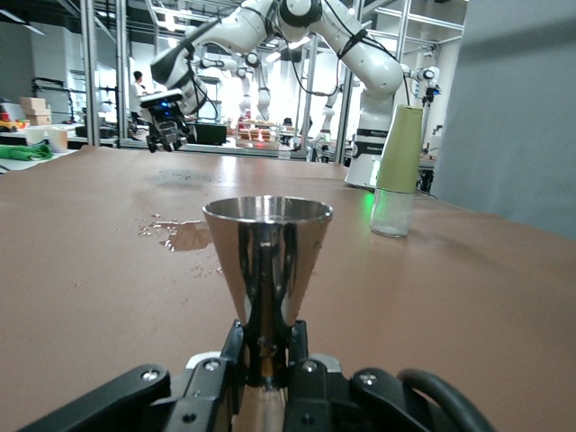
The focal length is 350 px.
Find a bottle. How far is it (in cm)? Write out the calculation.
Pixel: (394, 191)
Edges: (387, 235), (409, 106)
Size in pixels = sqrt((409 - 387)**2 + (235 - 106)**2) = 131 px
Actual size ~ 23.0 cm
Distance = focal length * actual size / size in pixels = 350 * 23.0 / 131 = 61.5 cm
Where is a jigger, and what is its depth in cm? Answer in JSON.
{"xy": [266, 236], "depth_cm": 10.7}
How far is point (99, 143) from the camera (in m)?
1.53
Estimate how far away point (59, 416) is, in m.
0.09
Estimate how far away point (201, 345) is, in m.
0.29
